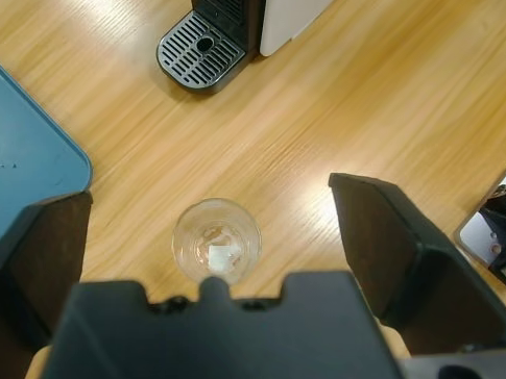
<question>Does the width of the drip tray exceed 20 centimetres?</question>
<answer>nope</answer>
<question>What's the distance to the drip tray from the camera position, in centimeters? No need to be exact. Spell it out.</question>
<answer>thirty-four centimetres</answer>
